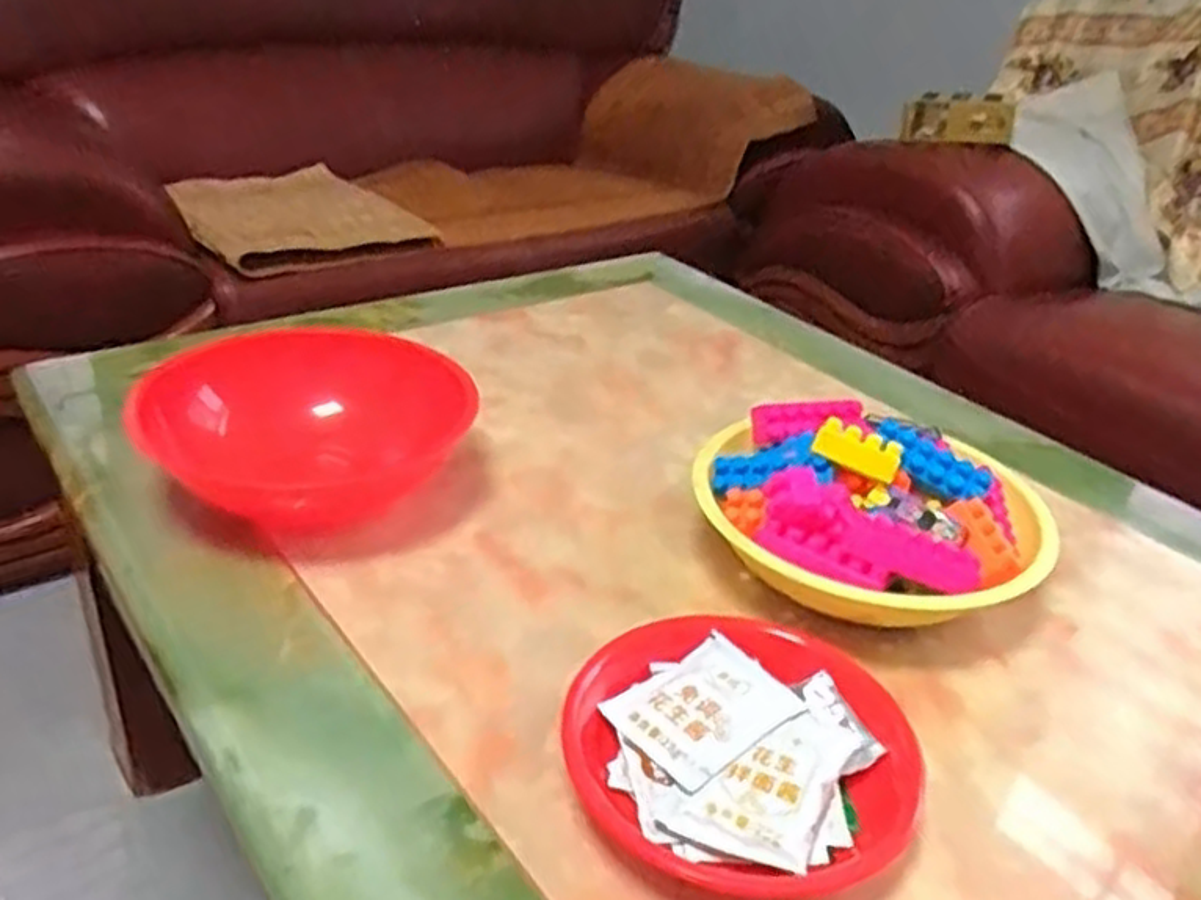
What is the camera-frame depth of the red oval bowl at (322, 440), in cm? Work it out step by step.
Edges: (121, 416), (477, 413)
Physical size parallel to the image plane ≈ 27.9 cm
Apparent size = √((477 − 121)² + (416 − 413)²) = 356 px
Focal length ≈ 990 px
Depth = focal length × physical size / apparent size = 990 × 27.9 / 356 = 77.6 cm
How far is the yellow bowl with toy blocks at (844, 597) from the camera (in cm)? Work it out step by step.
Edges: (695, 500), (1060, 537)
Physical size parallel to the image plane ≈ 26.7 cm
Apparent size = √((1060 − 695)² + (537 − 500)²) = 367 px
Depth = focal length × physical size / apparent size = 990 × 26.7 / 367 = 72.0 cm
